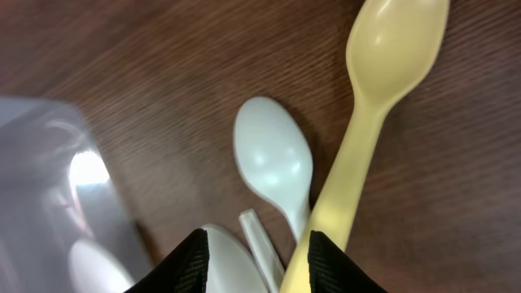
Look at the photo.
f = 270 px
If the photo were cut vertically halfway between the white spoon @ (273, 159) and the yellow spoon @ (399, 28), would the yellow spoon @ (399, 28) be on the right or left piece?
right
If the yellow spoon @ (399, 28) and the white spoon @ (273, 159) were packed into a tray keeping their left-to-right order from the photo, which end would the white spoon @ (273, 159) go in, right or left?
left
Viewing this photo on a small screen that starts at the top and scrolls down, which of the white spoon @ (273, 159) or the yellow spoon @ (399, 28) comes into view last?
the white spoon
